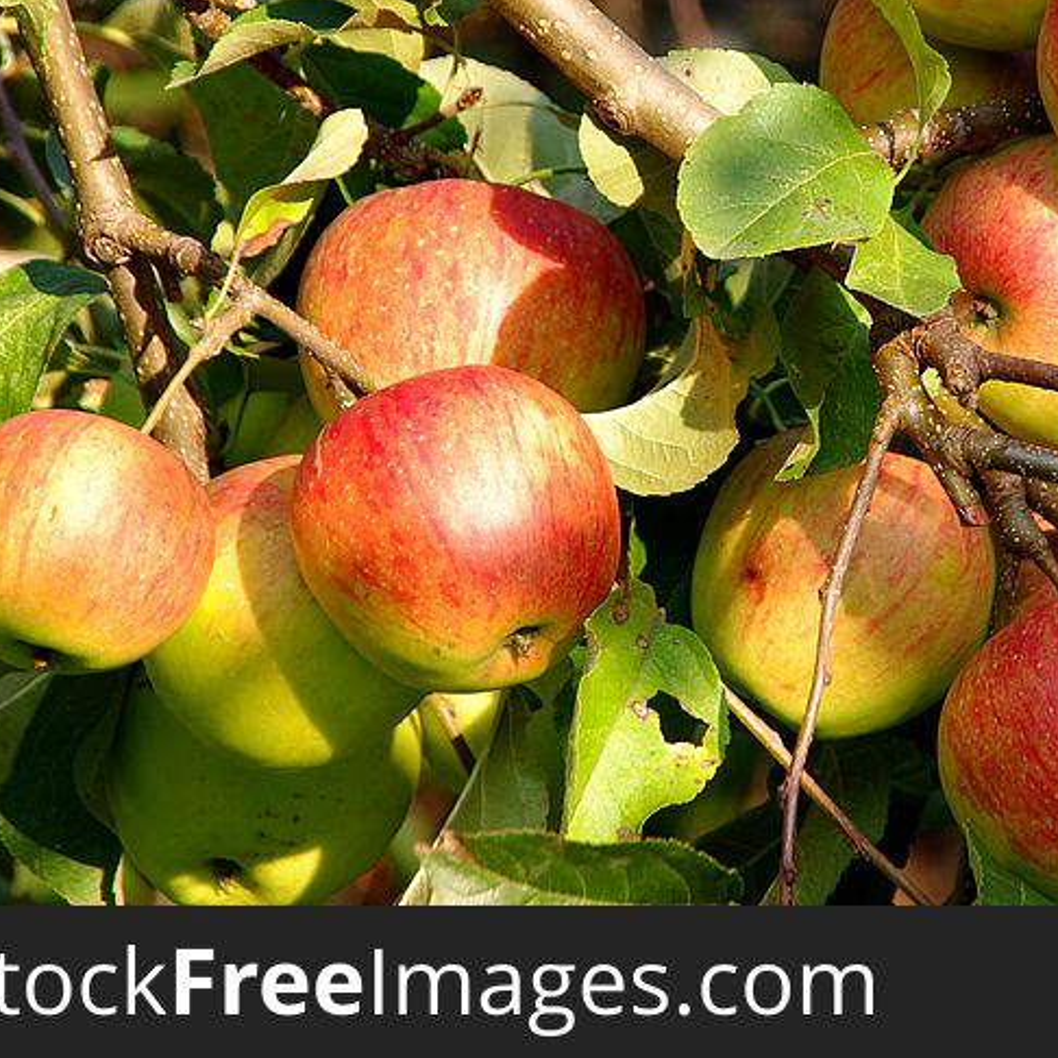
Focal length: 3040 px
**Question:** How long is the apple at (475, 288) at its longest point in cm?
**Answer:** 7.3

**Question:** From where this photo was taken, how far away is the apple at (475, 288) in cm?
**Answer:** 65.3

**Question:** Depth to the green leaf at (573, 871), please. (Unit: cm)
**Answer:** 57.6

